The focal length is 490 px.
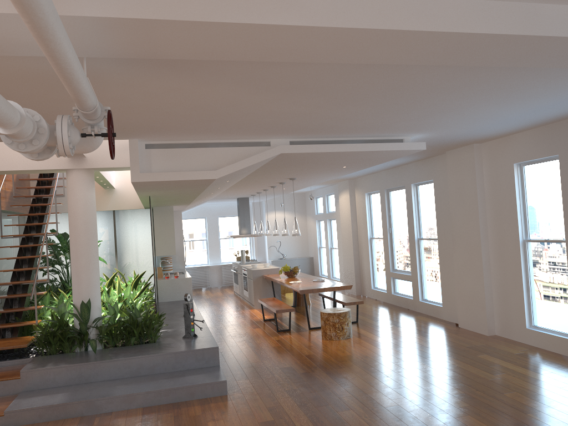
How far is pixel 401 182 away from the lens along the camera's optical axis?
30.6 ft

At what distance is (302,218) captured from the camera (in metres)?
15.3

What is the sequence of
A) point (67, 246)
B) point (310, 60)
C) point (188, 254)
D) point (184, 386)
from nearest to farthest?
point (310, 60), point (184, 386), point (67, 246), point (188, 254)

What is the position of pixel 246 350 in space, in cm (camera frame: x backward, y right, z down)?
(-692, -53, 194)

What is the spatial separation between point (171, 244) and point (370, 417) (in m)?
6.42

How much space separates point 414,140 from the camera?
633cm

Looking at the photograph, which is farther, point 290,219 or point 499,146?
point 290,219

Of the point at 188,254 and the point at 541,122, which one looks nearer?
the point at 541,122

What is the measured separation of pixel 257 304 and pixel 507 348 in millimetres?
5432

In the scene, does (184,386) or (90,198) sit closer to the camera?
(184,386)

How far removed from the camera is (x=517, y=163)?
6.37 metres

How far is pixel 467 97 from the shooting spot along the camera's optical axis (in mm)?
4203

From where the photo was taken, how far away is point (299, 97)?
12.6 ft

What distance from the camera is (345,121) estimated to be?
4.87 metres

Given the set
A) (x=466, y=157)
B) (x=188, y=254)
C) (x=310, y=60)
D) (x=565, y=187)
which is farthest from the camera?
(x=188, y=254)

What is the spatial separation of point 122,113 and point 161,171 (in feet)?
4.39

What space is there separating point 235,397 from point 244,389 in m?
0.27

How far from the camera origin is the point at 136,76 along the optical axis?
10.1ft

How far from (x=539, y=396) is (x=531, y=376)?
581 millimetres

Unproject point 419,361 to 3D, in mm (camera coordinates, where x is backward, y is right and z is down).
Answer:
(-5874, 1613, 1772)

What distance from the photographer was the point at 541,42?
2704 millimetres

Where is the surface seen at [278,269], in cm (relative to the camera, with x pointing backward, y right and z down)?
(-1058, -13, 122)

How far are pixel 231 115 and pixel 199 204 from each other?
8.53 meters
